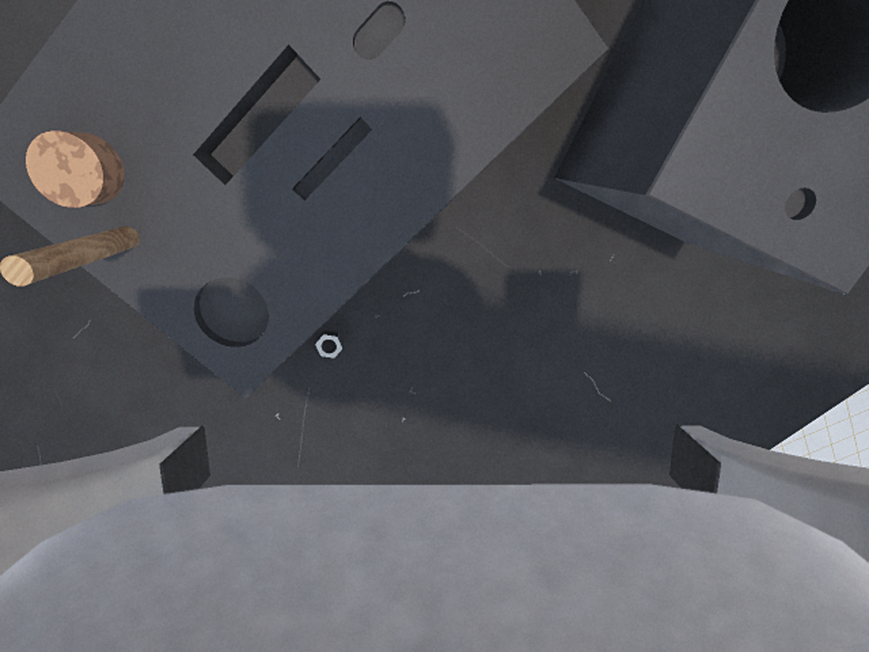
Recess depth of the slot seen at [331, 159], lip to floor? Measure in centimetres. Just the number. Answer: 0.5
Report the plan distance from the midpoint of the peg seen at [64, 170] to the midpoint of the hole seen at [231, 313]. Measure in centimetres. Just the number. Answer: 5.9
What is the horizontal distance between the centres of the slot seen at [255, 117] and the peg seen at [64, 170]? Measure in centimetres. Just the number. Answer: 5.4
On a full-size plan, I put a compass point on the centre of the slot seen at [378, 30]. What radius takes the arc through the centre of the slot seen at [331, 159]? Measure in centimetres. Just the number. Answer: 3.9
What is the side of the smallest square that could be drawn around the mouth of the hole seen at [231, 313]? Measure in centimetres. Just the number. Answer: 2.5
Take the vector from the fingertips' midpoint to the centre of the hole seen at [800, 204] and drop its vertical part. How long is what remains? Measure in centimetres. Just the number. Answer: 9.8
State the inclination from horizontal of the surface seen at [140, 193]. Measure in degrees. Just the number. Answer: 0
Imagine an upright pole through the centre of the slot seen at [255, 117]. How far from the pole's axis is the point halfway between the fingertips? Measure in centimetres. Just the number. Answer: 8.4
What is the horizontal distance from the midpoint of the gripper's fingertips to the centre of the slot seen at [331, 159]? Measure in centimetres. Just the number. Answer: 6.2
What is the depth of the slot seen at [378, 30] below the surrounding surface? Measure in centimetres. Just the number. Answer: 0.4
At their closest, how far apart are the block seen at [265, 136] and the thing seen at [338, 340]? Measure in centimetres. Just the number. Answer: 0.6
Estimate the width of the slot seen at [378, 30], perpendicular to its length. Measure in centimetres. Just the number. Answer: 0.9
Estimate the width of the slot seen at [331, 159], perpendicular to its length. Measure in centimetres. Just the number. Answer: 0.5
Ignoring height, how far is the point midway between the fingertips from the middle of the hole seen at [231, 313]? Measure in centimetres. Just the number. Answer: 6.7
